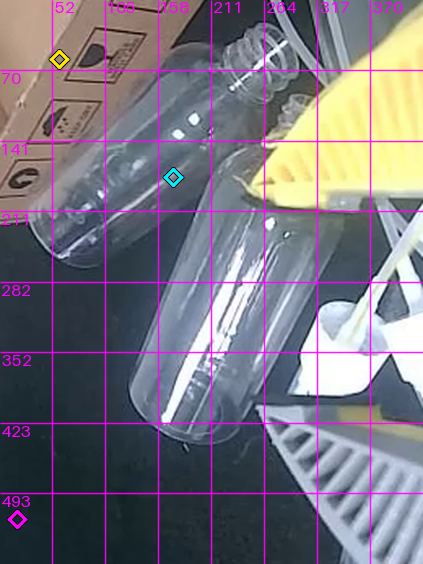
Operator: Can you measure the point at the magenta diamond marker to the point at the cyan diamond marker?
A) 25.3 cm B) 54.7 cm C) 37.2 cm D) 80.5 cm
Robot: A)
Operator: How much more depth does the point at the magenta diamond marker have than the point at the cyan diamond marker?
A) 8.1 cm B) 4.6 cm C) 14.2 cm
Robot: C)
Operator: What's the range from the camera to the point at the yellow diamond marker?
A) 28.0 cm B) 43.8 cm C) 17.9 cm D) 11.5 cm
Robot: A)
